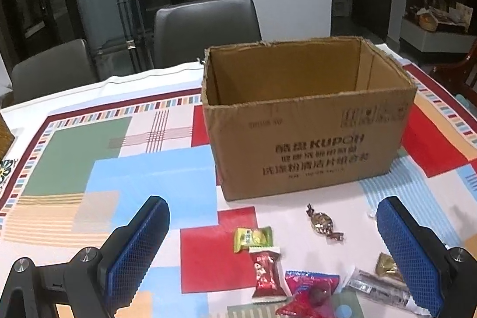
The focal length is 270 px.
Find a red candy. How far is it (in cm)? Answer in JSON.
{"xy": [266, 273], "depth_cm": 24.2}
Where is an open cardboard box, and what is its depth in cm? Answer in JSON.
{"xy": [307, 142], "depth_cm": 28.6}
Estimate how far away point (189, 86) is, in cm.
58.4
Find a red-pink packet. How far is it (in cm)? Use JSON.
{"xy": [311, 297], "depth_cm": 20.7}
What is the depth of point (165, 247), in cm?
28.1
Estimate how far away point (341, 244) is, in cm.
28.2
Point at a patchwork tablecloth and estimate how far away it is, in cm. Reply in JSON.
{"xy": [114, 159], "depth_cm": 40.2}
